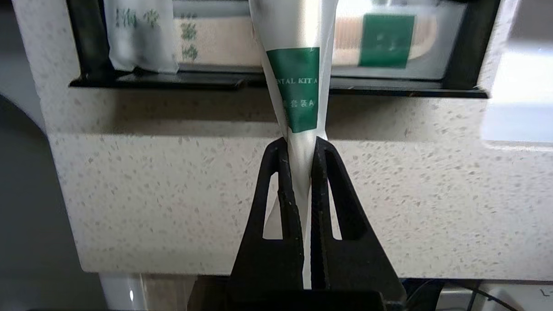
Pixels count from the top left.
<question>how far away is the spot at pixel (204, 124) from the camera in this shot
In inches, please.</question>
<answer>Maybe 8.3 inches.</answer>
<question>4.7 inches — is the spot at pixel (451, 162) closer than that to the camera? Answer yes or no.</question>
<answer>No.</answer>
<question>How far away does the spot at pixel (351, 21) sit from the point where this was shot? In inches, please.</question>
<answer>Close to 6.6 inches.</answer>
<question>i need the depth for the spot at pixel (239, 9)
In inches, please.</question>
<answer>The depth is 6.6 inches.</answer>
